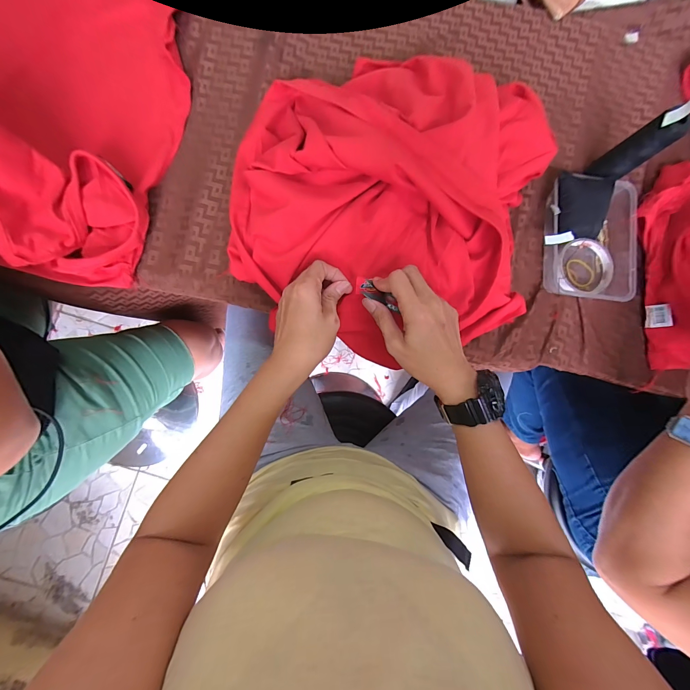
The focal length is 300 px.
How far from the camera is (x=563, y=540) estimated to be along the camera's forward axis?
1.000 ft

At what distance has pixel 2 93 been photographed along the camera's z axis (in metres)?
0.393

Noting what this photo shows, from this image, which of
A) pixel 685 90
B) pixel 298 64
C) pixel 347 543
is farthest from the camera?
pixel 685 90

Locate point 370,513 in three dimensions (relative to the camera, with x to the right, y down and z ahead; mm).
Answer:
(29, 190, 338)

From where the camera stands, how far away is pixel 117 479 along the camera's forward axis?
3.265ft

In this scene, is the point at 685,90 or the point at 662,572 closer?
the point at 662,572

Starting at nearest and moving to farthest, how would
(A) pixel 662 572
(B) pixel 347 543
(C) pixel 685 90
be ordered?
(B) pixel 347 543
(A) pixel 662 572
(C) pixel 685 90

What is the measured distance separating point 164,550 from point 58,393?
363 mm

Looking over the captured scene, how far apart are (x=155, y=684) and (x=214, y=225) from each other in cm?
43.7

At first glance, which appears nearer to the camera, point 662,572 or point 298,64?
point 662,572

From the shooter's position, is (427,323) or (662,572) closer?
(427,323)

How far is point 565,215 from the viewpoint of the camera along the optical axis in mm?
413

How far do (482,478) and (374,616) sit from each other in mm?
171

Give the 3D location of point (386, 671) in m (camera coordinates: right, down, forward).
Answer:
(0.026, 0.202, 0.186)

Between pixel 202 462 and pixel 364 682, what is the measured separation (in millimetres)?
214

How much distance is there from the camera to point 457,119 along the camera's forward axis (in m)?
0.347

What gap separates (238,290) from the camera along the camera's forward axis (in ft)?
1.318

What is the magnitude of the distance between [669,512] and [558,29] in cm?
69.3

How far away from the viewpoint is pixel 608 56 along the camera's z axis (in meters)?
0.471

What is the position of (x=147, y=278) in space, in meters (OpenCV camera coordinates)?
(-0.260, -0.088, 0.394)

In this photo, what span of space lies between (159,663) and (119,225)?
0.438 m

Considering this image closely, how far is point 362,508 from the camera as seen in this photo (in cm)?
34.4

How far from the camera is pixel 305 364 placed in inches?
11.66
